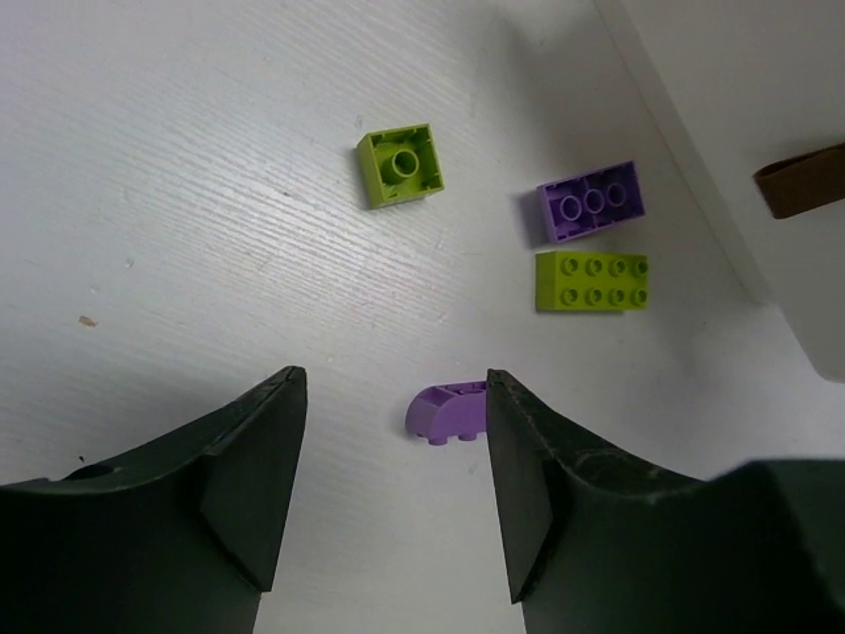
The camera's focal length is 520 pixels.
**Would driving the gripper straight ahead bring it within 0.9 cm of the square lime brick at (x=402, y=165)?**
No

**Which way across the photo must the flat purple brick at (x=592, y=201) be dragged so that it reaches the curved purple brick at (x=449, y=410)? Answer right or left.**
Left

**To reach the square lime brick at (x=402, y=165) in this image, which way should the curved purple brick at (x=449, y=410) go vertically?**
Up

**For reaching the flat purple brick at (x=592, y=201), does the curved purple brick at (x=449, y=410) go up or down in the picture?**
Up

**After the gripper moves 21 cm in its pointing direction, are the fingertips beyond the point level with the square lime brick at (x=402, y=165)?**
Yes

